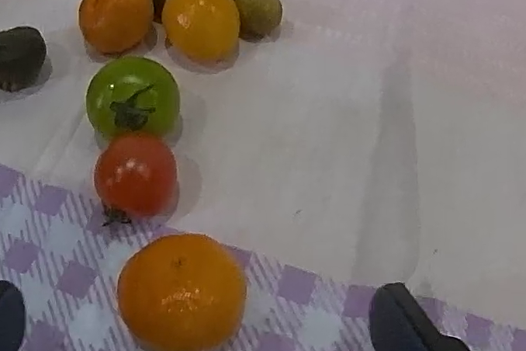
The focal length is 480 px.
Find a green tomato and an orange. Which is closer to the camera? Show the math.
Green tomato: pixel (131, 95), depth ≈ 17.9 cm
Orange: pixel (183, 288), depth ≈ 13.8 cm
Comparison: 13.8 < 17.9
Answer: orange
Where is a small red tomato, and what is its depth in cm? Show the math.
Pixel: (136, 172)
Edges: (130, 133), (140, 216)
Apparent size = √((140 - 130)² + (216 - 133)²) = 84 px
Physical size ≈ 3.0 cm
Depth = focal length · physical size / apparent size = 480 · 3.0 / 84 = 17.1 cm
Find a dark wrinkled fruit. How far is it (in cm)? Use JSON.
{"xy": [10, 57], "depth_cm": 20.4}
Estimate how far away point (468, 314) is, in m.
0.154
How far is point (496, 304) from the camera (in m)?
0.156
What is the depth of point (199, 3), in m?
0.209
